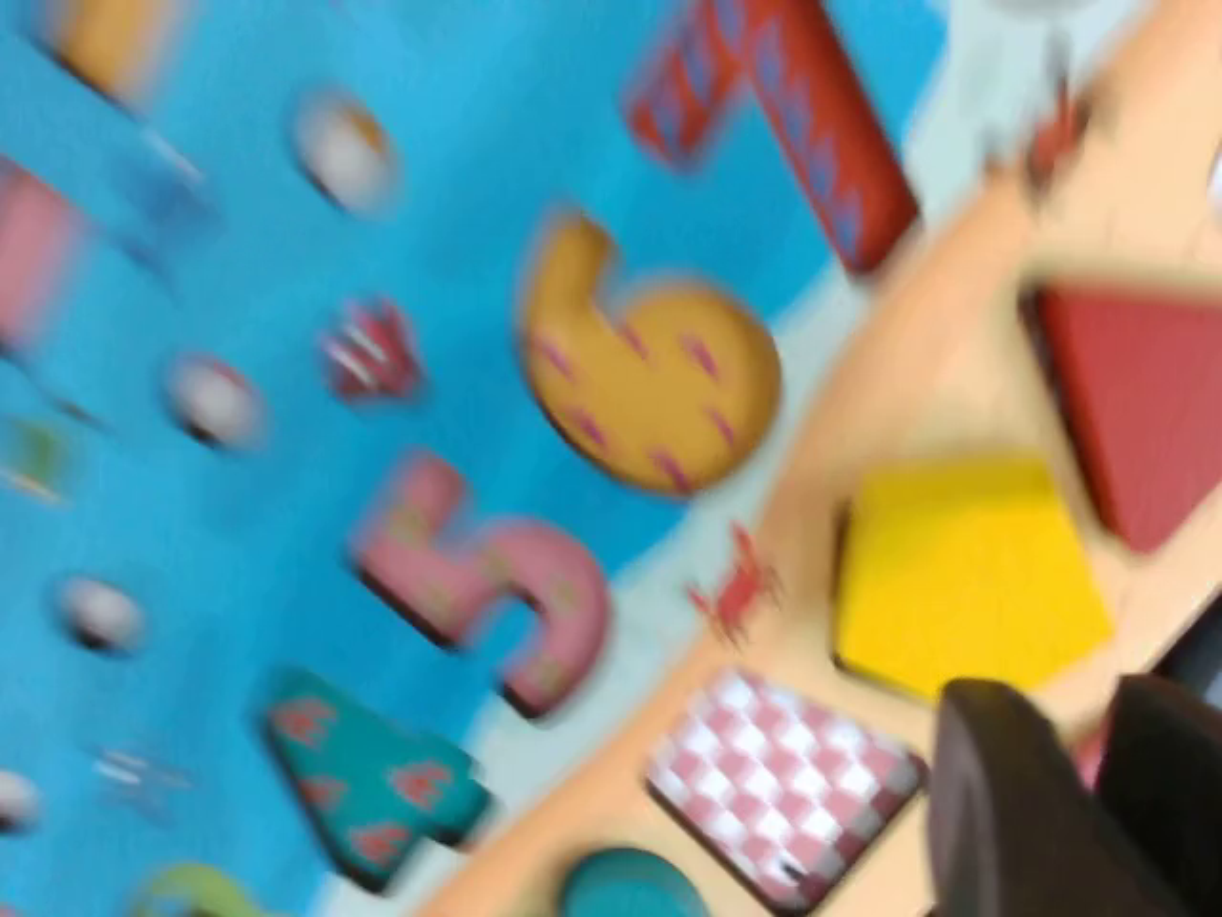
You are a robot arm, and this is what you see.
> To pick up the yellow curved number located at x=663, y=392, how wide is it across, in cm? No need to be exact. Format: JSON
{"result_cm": 4}
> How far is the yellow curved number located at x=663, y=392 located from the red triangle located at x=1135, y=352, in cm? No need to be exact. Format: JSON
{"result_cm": 6}
